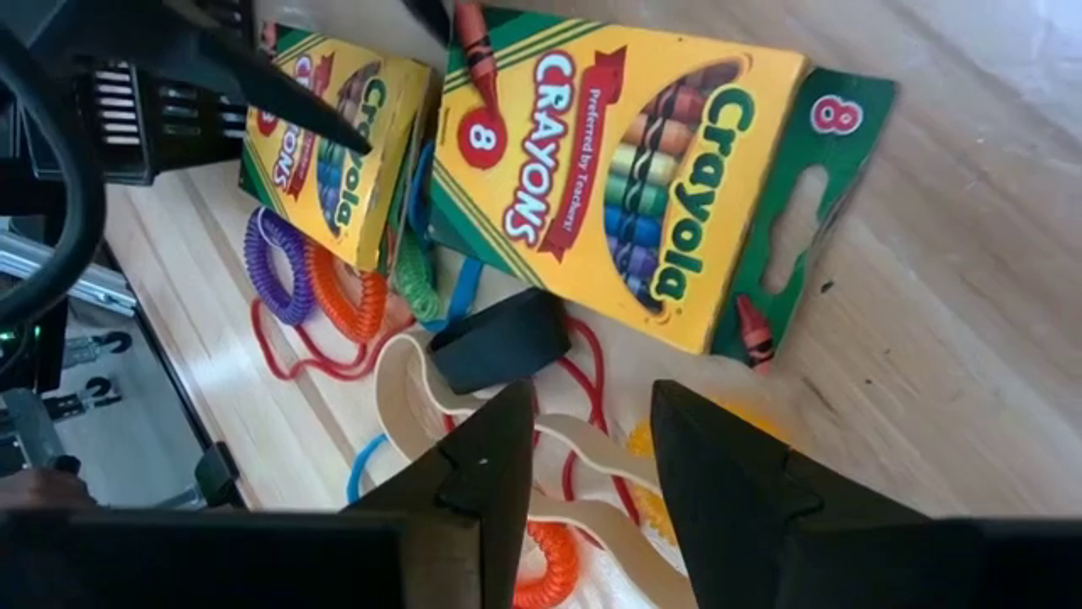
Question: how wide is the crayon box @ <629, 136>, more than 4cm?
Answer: Yes.

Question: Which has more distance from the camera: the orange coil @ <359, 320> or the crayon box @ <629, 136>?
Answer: The orange coil.

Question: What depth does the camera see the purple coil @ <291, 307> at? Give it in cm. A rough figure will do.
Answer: 25cm.

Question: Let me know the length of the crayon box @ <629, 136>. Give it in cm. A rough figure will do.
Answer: 11cm.

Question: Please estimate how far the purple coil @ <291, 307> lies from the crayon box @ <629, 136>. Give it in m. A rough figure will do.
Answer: 0.19m.

